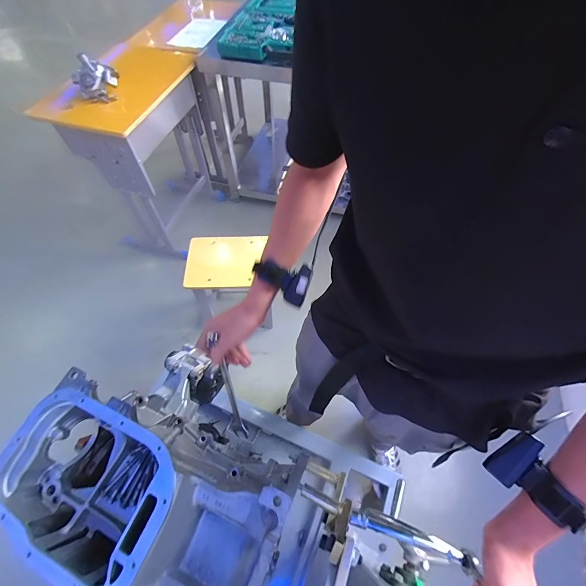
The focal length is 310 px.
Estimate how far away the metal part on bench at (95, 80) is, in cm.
108.0
